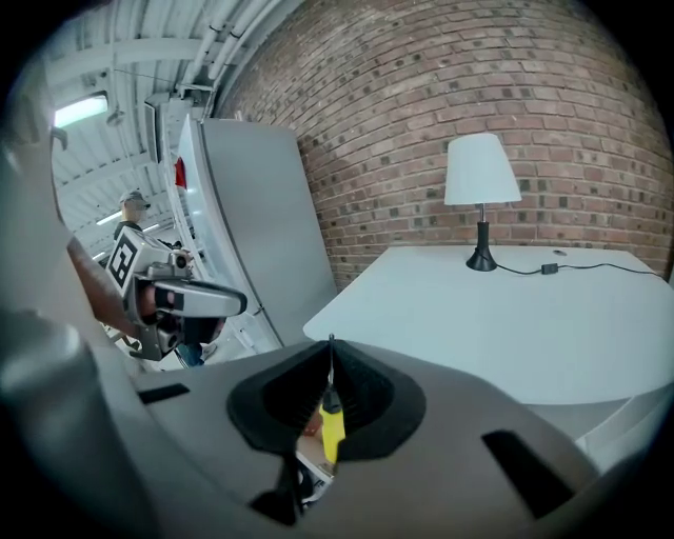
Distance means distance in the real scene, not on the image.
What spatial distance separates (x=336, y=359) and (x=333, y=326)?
0.909 feet

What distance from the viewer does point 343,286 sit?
3.640 feet

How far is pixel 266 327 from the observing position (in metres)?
0.655

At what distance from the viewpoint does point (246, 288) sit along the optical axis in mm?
586

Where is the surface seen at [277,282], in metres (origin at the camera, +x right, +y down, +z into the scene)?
(-0.273, 0.089, 0.706)

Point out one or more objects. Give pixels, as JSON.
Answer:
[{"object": "brick wall", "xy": [443, 95]}, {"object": "screwdriver", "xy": [331, 430]}]

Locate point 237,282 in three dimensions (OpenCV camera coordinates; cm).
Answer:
(-38.5, 7.5, 55.8)

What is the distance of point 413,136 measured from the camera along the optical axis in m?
0.506

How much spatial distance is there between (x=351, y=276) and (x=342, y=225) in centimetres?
33.3

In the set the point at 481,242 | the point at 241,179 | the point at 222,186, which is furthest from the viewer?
the point at 241,179

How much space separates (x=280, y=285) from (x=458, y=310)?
2.237 feet

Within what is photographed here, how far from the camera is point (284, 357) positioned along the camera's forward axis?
3.05 inches

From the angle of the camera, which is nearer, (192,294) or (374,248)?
(192,294)

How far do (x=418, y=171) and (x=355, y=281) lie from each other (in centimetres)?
52.5

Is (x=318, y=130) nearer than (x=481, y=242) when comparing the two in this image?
No

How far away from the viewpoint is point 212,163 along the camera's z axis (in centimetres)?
44.3

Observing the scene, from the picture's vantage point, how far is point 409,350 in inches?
9.84

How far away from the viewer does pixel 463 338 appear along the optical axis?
22.7 cm
